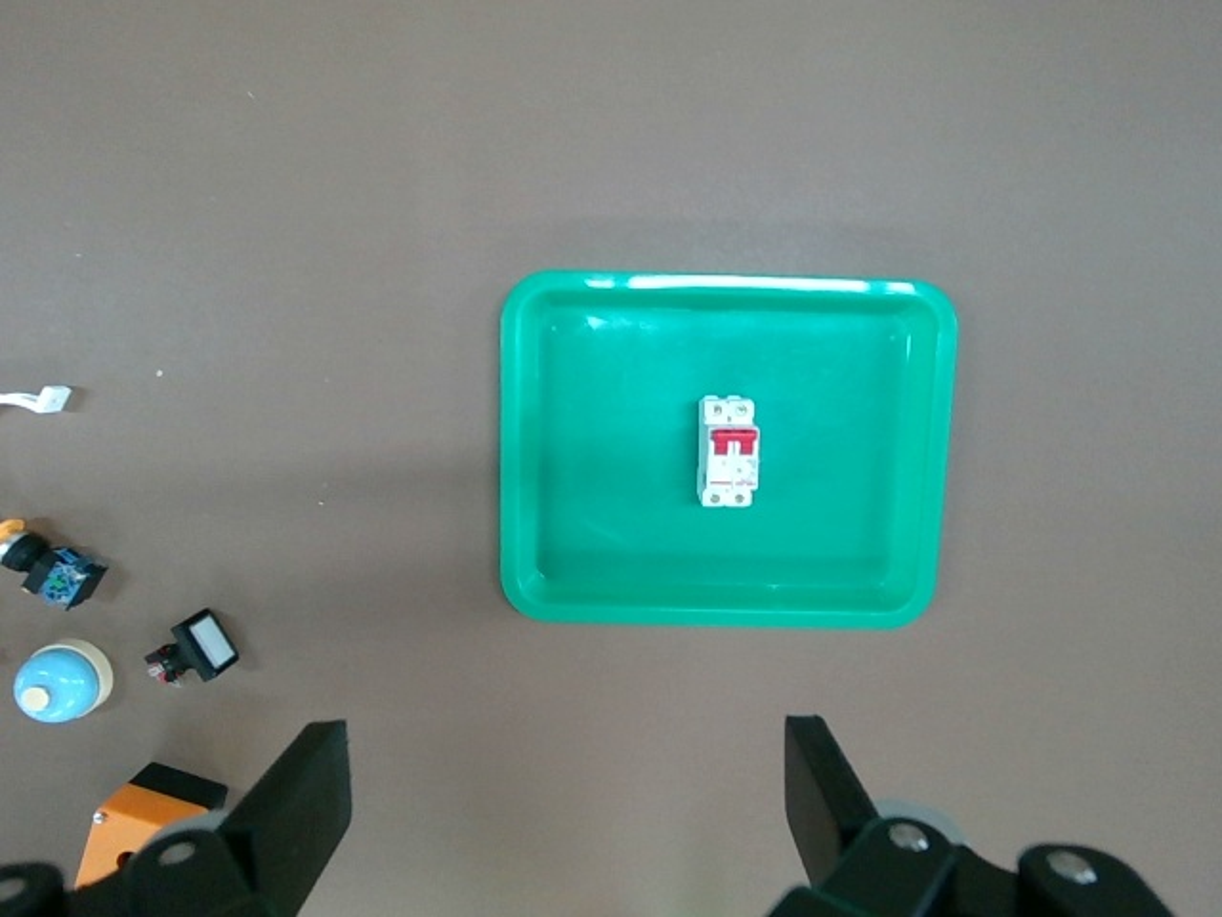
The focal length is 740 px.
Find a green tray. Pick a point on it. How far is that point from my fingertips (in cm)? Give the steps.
Where the fingertips would meet: at (567, 730), depth: about 16.4 cm
Green tray: at (613, 358), depth: about 56.6 cm
Ahead = object depth - fingertip depth = 56.6 - 16.4 = 40.2 cm
Right of the fingertips: about 0.9 cm
Down from the fingertips: about -13.9 cm
Total distance = sqrt(ahead^2 + right^2 + down^2) = sqrt(40.2^2 + 0.9^2 + (-13.9)^2) = 42.5 cm
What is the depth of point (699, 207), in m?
0.548
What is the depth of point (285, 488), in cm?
58.3
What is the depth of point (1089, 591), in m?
0.588
